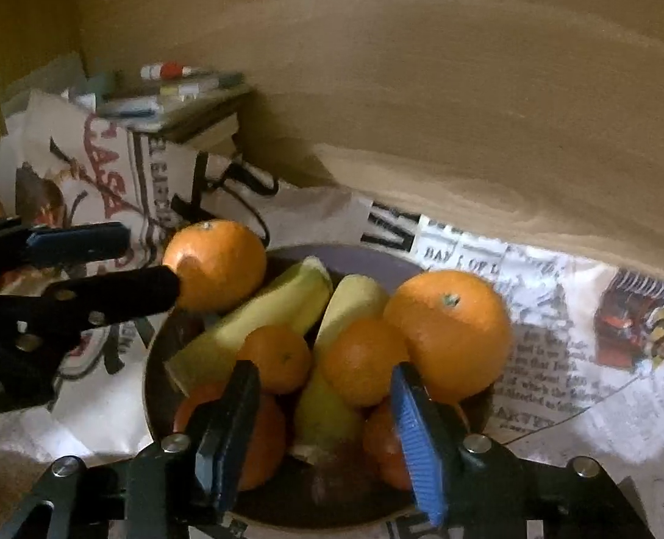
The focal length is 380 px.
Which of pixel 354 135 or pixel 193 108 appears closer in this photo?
pixel 193 108

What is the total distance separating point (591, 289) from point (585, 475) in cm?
22.7

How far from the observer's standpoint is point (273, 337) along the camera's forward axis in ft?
0.53

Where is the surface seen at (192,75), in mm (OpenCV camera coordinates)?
(-121, -172, 284)

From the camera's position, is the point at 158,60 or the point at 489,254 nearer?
the point at 489,254

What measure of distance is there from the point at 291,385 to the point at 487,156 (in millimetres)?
201

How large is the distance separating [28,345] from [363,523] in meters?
0.14

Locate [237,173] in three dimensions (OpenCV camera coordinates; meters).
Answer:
(-0.068, -0.070, 0.259)

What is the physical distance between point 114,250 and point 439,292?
0.16m

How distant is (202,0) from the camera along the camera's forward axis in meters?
0.25

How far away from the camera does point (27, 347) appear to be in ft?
0.25

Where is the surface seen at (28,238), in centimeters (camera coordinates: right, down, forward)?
(-13.8, -1.6, 13.1)

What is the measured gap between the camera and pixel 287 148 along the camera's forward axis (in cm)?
31.7

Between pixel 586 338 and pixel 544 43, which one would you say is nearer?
pixel 544 43

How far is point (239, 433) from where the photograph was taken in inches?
3.46

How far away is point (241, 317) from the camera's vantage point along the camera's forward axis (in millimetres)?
190

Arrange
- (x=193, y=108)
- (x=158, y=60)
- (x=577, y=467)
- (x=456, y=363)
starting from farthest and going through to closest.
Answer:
(x=158, y=60) > (x=193, y=108) > (x=456, y=363) > (x=577, y=467)

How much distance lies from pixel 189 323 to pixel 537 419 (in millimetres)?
214

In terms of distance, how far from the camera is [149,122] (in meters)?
0.22

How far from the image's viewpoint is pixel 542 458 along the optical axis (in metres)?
0.16

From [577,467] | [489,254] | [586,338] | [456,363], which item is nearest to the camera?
[577,467]

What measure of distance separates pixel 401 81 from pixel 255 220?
0.15 meters

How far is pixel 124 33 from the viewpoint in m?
0.30
